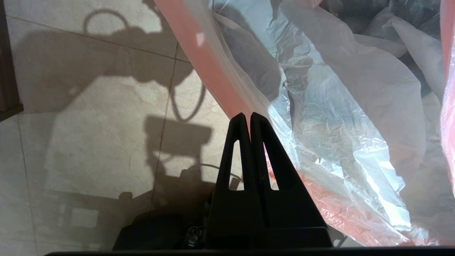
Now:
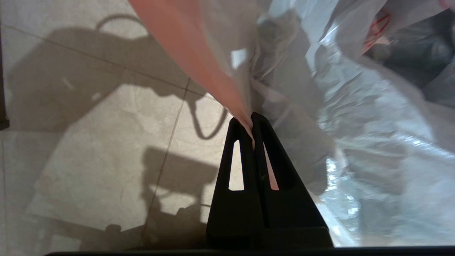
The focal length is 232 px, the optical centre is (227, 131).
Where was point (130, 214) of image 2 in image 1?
[139, 180]
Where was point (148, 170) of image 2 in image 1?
[150, 137]
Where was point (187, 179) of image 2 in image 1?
[185, 142]
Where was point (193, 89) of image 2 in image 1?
[181, 58]
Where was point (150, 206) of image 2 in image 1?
[156, 171]
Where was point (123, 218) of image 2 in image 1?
[134, 185]
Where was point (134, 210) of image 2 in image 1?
[142, 176]
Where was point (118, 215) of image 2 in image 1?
[128, 183]
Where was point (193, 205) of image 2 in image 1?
[194, 165]
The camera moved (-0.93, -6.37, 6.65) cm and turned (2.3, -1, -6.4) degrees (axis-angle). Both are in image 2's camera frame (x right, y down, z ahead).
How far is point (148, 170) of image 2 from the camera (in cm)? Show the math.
In image 1: (150, 137)
Lens distortion: small
Without the rotation = (150, 137) rotated by (-2.3, 1, 6.4) degrees = (154, 138)
Parallax in y = 138 - 170 = -32 px
Pixels from centre = 138 - 131 = 7 px
Depth = (focal length * move down - pixels from centre * move ahead) / parallax = (232 * (-6.37) - 7 * 6.65) / (-32) = (-1477.84 - 46.55) / (-32) = -1524.39 / (-32) = 47.6 cm
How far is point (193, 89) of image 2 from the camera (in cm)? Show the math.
In image 1: (181, 58)
Lens distortion: small
Without the rotation = (181, 58) rotated by (-2.3, 1, 6.4) degrees = (193, 64)
Parallax in y = 64 - 89 = -25 px
Pixels from centre = 64 - 131 = -67 px
Depth = (focal length * move down - pixels from centre * move ahead) / parallax = (232 * (-6.37) - (-67) * 6.65) / (-25) = (-1477.84 - (-445.55)) / (-25) = -1032.29 / (-25) = 41.3 cm
